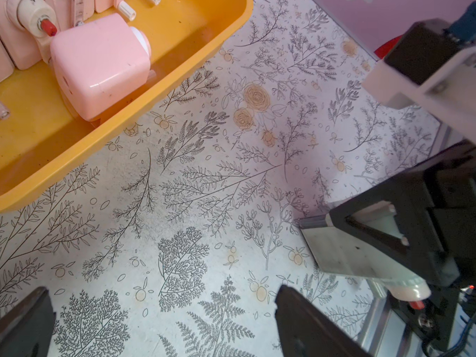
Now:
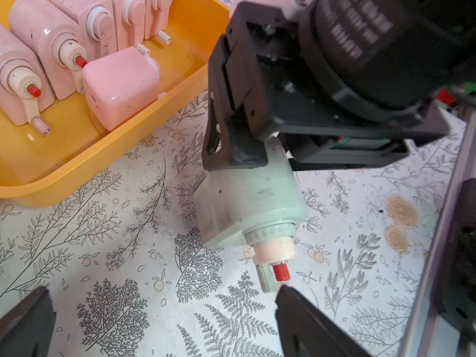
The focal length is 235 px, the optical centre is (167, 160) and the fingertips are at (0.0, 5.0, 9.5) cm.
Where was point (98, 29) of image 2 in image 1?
out of view
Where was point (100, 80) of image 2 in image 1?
[75, 59]
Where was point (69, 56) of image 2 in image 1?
[31, 19]
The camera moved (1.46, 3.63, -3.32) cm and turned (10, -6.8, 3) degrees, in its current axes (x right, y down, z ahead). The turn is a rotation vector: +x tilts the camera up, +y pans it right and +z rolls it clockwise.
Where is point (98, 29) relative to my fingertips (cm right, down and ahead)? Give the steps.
In image 1: out of view, so can't triangulate
Depth by eye ~ 26.3 cm
Right of the camera ~ -7.8 cm
Down from the camera ~ -13.9 cm
Offset = (right, down, depth) - fingertips = (-7.8, -13.9, 26.3) - (0.0, 5.0, 9.5) = (-7.8, -18.9, 16.8) cm
Would closing now pinch that exact spot? no
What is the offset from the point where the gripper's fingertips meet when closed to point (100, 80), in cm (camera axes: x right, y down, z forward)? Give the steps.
In image 1: (75, 59)
Lens distortion: small
Without the rotation = (75, 59) rotated by (-10, 6.8, -3) degrees = (106, 111)
Parallax in y = 111 - 80 = 31 px
Pixels from centre = 111 - 160 = -49 px
Depth = (focal length * move down - pixels from centre * move ahead) / parallax = (235 * 3.63 - (-49) * (-3.32)) / 31 = (853.05 - 162.68) / 31 = 690.37 / 31 = 22.3 cm
Right of the camera ~ -6.4 cm
Down from the camera ~ -7.2 cm
Offset = (right, down, depth) - fingertips = (-6.4, -7.2, 22.3) - (0.0, 5.0, 9.5) = (-6.4, -12.2, 12.8) cm
Would closing now pinch that exact spot? no
